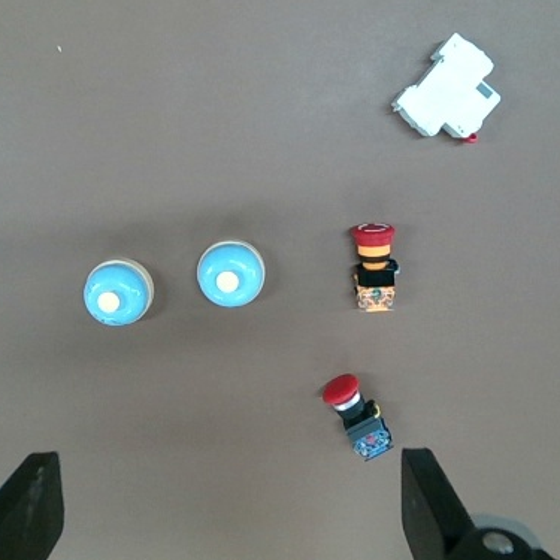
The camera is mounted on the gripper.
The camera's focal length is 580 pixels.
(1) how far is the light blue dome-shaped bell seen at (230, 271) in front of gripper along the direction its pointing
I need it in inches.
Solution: 13.8
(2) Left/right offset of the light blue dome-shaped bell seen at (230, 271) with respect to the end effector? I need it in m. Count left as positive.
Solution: 0.020
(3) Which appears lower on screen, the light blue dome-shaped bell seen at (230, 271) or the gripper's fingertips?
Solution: the gripper's fingertips
